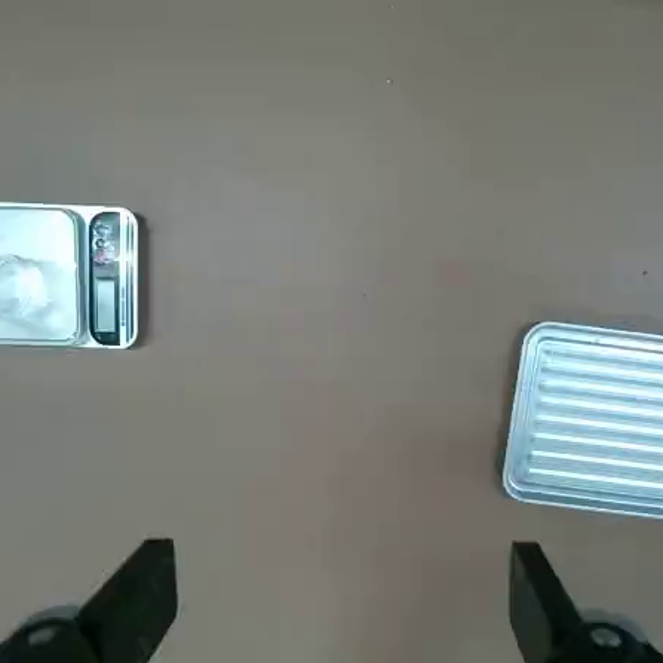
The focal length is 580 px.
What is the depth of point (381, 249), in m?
0.616
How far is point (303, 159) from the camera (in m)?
0.607
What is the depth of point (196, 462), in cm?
64.6
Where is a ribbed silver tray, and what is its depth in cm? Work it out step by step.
Pixel: (631, 423)
Edges: (620, 512), (642, 333)
Apparent size = sqrt((642 - 620)^2 + (512 - 333)^2) = 180 px
True size: about 19.8 cm
Depth = focal length * true size / apparent size = 580 * 19.8 / 180 = 63.8 cm
